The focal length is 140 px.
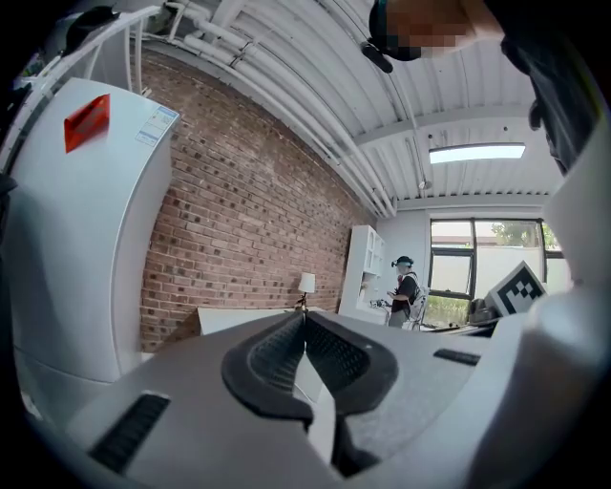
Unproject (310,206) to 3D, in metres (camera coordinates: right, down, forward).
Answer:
(0.053, -0.393, 1.548)

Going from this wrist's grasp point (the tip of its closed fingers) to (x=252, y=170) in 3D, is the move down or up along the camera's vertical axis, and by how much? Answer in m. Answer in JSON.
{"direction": "up", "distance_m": 0.635}

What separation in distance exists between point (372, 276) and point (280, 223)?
1.936 m

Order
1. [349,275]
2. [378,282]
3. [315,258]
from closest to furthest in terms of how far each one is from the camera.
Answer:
[315,258] → [349,275] → [378,282]

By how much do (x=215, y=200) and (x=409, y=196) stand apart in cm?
340.6

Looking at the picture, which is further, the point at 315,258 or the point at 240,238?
the point at 315,258

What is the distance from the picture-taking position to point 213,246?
2.870ft

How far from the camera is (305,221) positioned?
149.4 centimetres

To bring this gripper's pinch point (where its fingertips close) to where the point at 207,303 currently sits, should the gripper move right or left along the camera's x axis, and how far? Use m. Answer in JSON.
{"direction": "left", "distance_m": 0.687}

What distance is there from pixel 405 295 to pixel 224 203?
2.185m

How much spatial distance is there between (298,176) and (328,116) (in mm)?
649

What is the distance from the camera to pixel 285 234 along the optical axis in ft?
4.323

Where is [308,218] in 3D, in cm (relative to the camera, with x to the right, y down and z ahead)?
(3.1, -26.2, 153.2)

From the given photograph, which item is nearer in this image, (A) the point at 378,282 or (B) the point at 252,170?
(B) the point at 252,170

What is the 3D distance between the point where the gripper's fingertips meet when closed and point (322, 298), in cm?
177.4

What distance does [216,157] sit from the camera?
0.836 meters

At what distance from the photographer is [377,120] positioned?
4.240ft

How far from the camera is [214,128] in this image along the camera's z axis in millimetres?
787

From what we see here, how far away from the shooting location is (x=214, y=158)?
828 mm

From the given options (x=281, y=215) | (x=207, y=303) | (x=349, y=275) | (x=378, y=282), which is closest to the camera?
(x=207, y=303)

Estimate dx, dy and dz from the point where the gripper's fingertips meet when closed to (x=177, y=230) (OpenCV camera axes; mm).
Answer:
(-798, -126, 596)

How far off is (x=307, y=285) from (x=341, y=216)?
45.44 inches

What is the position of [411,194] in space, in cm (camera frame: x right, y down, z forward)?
(223.3, -101.5, 254.5)

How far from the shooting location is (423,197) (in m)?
2.484

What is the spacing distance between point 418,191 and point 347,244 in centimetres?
199.6

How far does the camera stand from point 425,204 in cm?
245.1

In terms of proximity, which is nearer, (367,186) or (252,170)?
(252,170)
